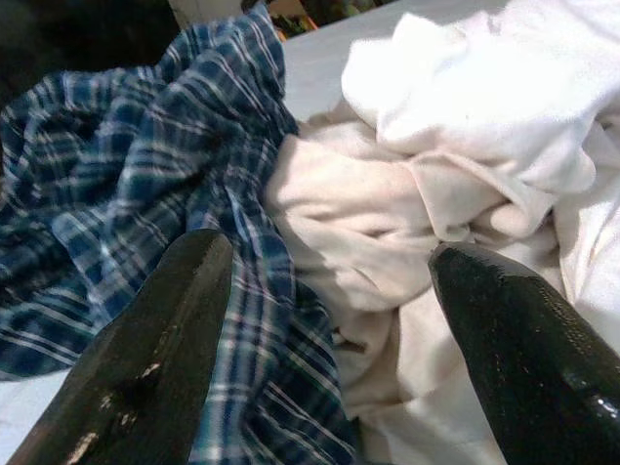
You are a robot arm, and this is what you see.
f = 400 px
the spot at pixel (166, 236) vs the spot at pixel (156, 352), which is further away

the spot at pixel (166, 236)

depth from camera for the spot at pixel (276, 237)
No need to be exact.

7 in

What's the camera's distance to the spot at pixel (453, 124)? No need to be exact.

6 in

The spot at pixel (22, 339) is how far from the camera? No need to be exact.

7 in

